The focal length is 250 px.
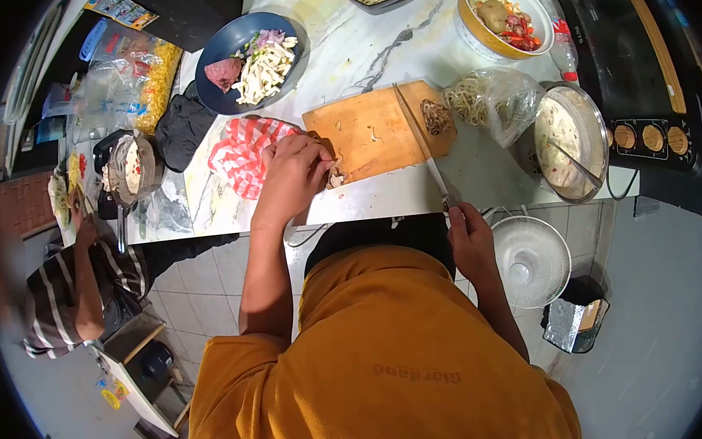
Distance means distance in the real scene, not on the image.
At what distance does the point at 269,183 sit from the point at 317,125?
5.02 inches

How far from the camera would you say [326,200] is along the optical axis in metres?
0.417

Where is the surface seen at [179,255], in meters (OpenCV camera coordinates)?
(-0.790, 0.156, 0.943)

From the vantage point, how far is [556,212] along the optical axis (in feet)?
6.338

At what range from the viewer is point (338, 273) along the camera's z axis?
416 millimetres

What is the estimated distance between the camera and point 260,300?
1.096ft

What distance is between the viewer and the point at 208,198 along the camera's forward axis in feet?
1.419

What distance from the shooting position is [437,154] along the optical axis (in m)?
0.378

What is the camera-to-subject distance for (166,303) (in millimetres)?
1679

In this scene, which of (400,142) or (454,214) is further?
(400,142)

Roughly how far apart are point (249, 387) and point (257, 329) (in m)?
0.161

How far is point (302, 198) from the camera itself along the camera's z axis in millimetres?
328

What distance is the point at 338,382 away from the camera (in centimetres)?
18.2

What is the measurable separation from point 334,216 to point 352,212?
31 mm

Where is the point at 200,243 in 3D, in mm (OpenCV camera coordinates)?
(-754, 112, 1078)

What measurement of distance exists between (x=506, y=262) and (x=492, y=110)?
1.007 m

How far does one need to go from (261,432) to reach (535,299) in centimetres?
121.6

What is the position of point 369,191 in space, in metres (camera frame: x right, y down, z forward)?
(0.030, -0.046, 0.411)

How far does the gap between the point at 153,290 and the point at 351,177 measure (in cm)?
227.5
